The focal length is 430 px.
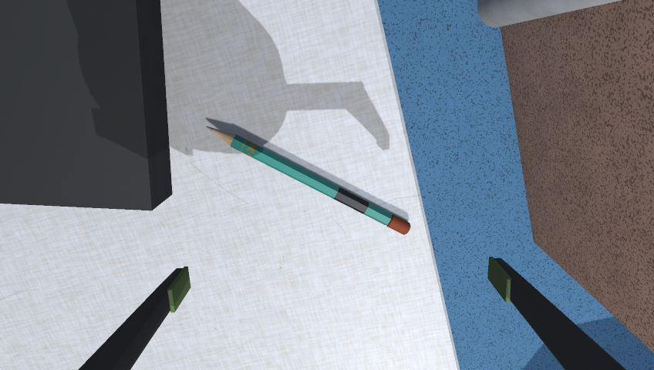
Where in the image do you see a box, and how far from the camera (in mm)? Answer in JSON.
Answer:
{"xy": [83, 104], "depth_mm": 222}

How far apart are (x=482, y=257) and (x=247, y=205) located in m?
0.989

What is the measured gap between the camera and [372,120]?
0.252 m

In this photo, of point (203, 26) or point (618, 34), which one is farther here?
point (618, 34)

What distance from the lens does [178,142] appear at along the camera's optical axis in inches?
10.20

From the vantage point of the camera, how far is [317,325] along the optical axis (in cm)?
29.2

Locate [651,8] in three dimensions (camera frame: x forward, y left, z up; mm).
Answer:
(506, -383, 208)

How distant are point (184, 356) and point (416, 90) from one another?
850mm

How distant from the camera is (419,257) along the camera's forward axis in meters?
0.276

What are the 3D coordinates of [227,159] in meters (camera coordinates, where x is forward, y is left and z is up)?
(0.261, 0.060, 0.016)

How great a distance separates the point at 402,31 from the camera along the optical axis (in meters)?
0.978

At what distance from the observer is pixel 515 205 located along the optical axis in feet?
3.559

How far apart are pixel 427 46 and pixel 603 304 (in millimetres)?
642

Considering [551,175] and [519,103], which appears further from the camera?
[519,103]

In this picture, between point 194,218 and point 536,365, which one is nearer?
point 194,218

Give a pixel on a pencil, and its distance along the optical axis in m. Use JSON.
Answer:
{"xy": [313, 181], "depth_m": 0.255}

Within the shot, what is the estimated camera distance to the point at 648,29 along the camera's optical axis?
519 millimetres

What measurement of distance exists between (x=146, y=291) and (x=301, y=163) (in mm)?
138

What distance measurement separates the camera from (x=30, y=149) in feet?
0.753
